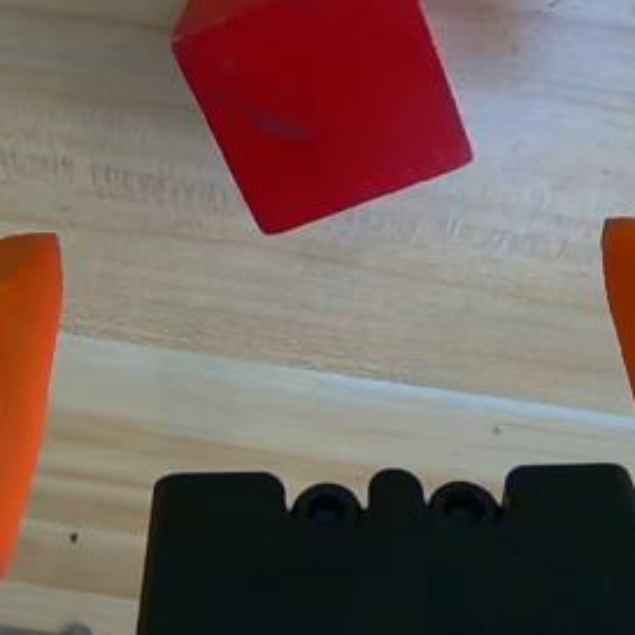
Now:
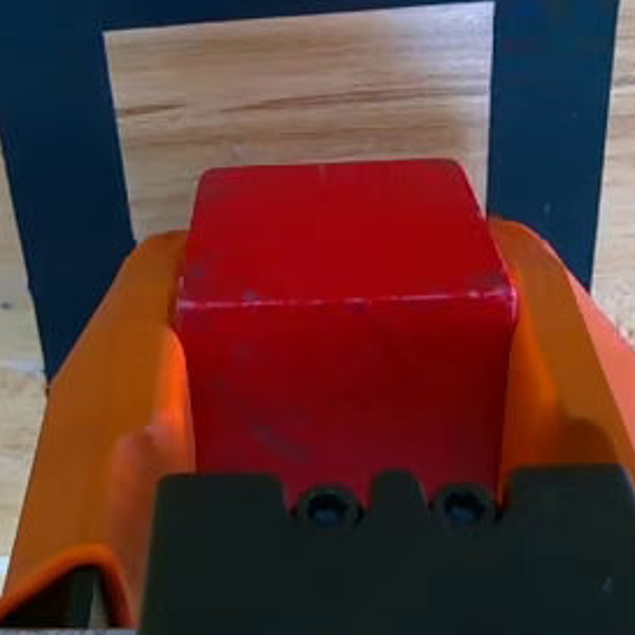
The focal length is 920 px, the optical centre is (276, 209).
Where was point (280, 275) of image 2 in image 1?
out of view
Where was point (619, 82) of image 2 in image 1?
out of view
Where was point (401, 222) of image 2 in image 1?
out of view
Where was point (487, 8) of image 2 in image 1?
out of view
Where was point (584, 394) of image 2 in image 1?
on the gripper
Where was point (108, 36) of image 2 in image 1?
out of view
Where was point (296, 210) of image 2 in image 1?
out of view
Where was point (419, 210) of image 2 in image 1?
out of view
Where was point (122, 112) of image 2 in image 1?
out of view
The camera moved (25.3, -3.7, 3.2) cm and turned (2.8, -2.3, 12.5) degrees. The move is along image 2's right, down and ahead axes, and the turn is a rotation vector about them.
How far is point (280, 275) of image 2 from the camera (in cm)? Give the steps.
Match in image 1: out of view, so can't triangulate
Depth: about 11.4 cm
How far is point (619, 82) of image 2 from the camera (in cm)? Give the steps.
Match in image 1: out of view, so can't triangulate
Depth: about 15.1 cm
